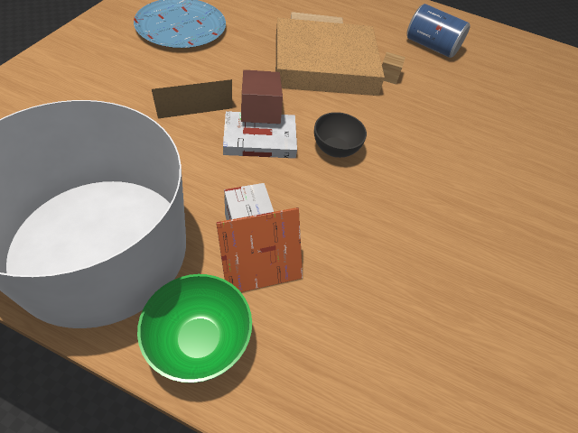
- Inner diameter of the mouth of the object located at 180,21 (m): 0.18
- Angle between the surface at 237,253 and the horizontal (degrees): 59
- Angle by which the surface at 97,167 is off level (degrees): 87
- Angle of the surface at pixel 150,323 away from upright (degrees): 24
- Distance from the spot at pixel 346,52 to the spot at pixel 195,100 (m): 0.31
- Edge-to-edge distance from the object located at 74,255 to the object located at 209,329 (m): 0.01
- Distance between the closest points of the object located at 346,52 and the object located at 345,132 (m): 0.11
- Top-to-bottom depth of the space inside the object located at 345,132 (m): 0.04
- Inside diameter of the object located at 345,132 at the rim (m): 0.08
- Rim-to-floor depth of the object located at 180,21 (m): 0.01
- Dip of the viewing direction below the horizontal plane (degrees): 54
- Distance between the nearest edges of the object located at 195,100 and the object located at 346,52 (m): 0.09
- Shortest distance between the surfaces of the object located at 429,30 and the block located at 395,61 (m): 0.11
